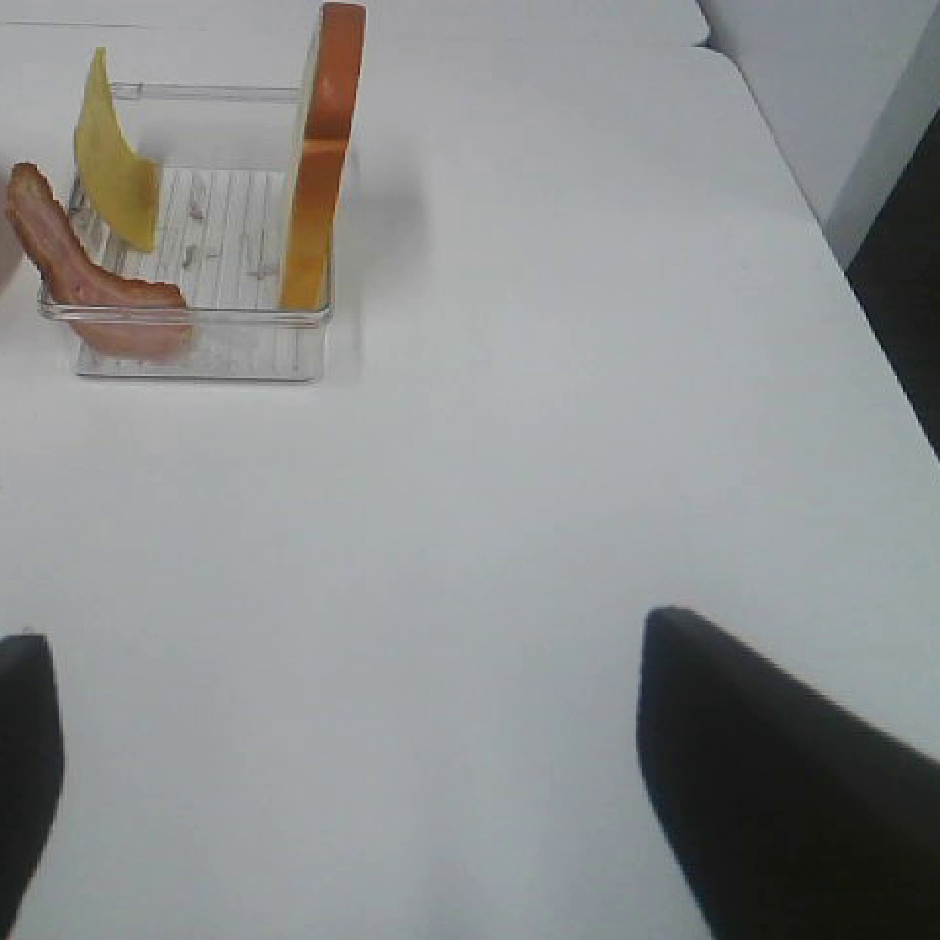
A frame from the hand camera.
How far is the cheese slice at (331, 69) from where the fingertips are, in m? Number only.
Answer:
0.354
